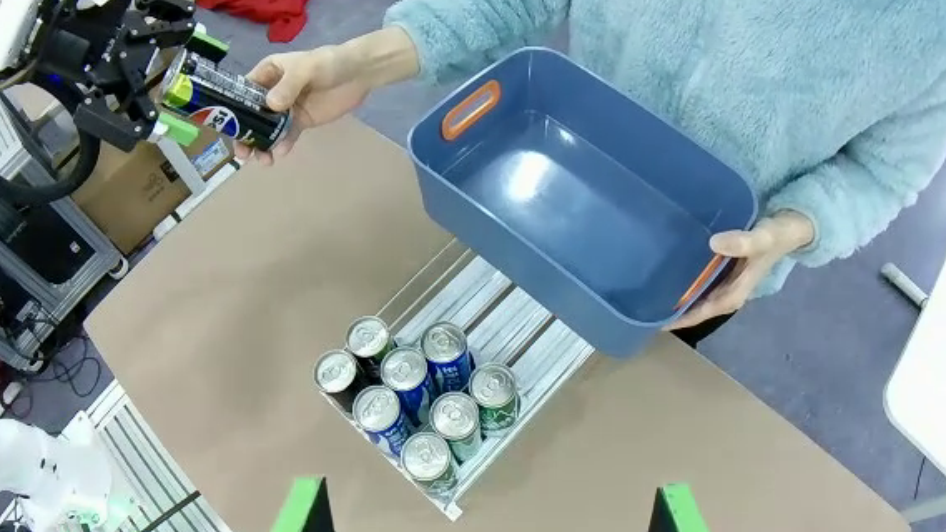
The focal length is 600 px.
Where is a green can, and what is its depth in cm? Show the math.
Position in the image: (494, 389)
Endpoints: (478, 402), (518, 392)
Size in pixels = sqrt((518 - 478)**2 + (402 - 392)**2) = 41 px
Actual size ~ 4.4 cm
Distance from the camera = focal length * actual size / size in pixels = 600 * 4.4 / 41 = 64.4 cm
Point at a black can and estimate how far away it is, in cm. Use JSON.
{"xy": [218, 98], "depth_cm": 43.2}
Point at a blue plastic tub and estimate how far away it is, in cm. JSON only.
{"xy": [584, 197], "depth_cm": 58.8}
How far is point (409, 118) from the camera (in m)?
2.140
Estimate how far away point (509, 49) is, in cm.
63.5
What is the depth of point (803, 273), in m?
1.839
